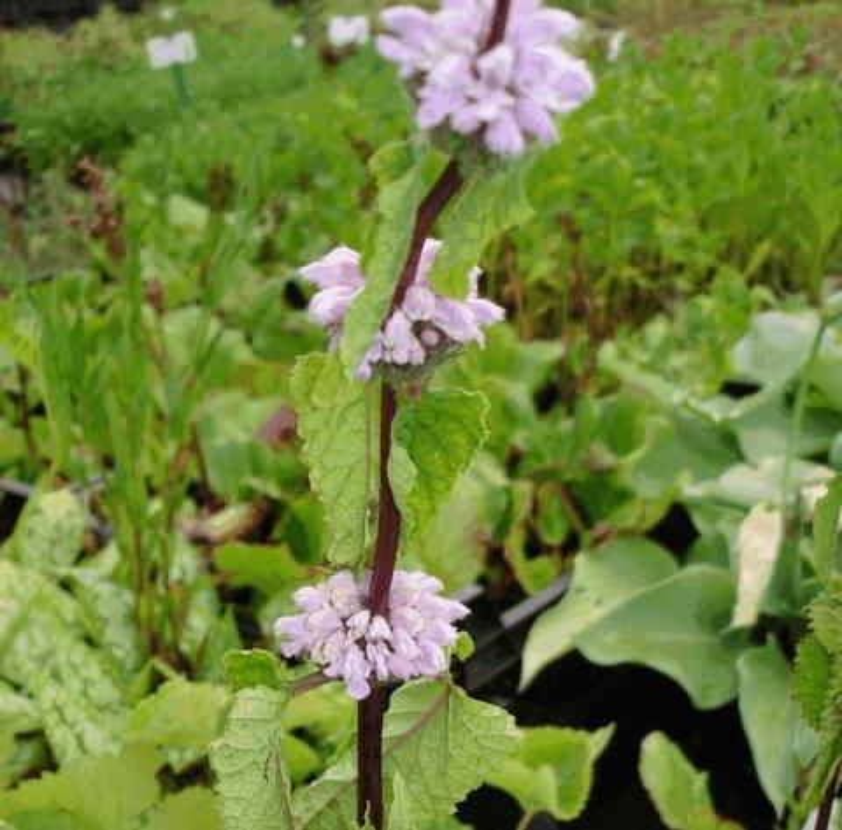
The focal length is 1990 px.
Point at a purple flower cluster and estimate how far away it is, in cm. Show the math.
Position in the image: (407, 320)
Opposite edges: (302, 276), (499, 321)
Size in pixels = sqrt((499 - 302)^2 + (321 - 276)^2) = 202 px
Real size ≈ 4.7 cm
Depth = focal length * real size / size in pixels = 1990 * 4.7 / 202 = 46.3 cm
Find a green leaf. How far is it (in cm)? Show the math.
Position in the image: (386, 244)
Opposite edges: (349, 374), (416, 150)
Size in pixels = sqrt((416 - 349)^2 + (374 - 150)^2) = 234 px
Real size ≈ 5.1 cm
Depth = focal length * real size / size in pixels = 1990 * 5.1 / 234 = 43.4 cm
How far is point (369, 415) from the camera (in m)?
0.49
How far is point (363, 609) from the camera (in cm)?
50.5
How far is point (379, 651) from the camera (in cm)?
49.3
